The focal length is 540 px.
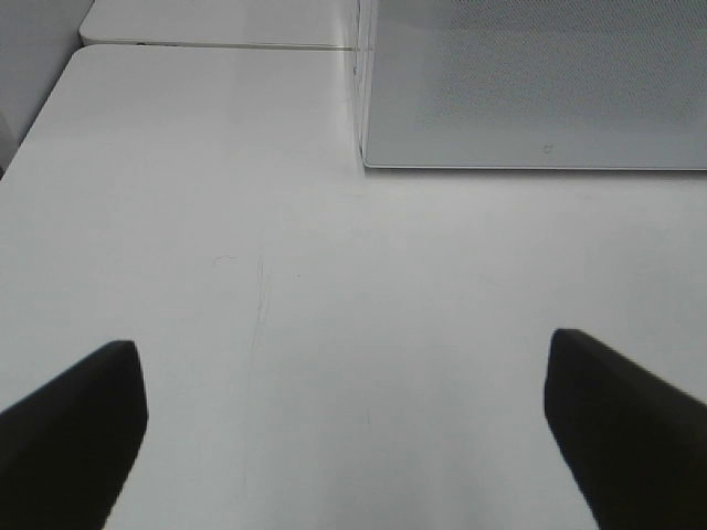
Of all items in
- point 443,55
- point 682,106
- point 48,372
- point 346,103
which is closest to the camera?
point 48,372

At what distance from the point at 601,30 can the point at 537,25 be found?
5.2cm

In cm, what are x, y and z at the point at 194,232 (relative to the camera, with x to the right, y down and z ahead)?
(-13.7, -0.7, 48.0)

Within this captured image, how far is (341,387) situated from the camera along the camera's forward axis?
390 millimetres

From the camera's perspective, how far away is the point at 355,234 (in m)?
0.49

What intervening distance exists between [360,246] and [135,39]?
16.80 inches

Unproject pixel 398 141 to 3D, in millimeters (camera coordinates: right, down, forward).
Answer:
(43, -90, 496)

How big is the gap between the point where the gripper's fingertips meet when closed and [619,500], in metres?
0.06

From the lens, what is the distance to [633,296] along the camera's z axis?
45.1 centimetres

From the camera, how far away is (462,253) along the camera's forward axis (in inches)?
18.69

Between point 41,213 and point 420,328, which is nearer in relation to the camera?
point 420,328

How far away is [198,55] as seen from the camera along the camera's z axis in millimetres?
663

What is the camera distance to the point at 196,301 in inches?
17.03

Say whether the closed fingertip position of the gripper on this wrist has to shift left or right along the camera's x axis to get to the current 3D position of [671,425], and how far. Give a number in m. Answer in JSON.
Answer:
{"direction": "right", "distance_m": 0.047}

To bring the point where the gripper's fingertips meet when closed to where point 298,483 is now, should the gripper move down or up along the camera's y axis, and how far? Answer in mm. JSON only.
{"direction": "down", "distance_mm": 121}

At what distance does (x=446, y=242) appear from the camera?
0.48 m

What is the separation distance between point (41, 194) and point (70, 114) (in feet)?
0.40

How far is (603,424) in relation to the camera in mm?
99

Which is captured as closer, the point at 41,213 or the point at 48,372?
the point at 48,372

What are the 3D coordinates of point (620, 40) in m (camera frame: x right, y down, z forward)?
(0.213, -0.159, 0.436)

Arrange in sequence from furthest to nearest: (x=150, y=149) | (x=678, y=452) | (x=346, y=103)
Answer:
(x=346, y=103)
(x=150, y=149)
(x=678, y=452)

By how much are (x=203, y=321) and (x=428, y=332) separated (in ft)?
0.57

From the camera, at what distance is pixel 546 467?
35.8 centimetres

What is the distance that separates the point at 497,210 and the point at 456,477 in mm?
250

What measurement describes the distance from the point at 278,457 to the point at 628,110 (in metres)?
0.41

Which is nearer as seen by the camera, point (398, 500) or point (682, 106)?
point (398, 500)

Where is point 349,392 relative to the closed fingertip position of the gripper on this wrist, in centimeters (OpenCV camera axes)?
(-0.1, 7.6, 26.6)
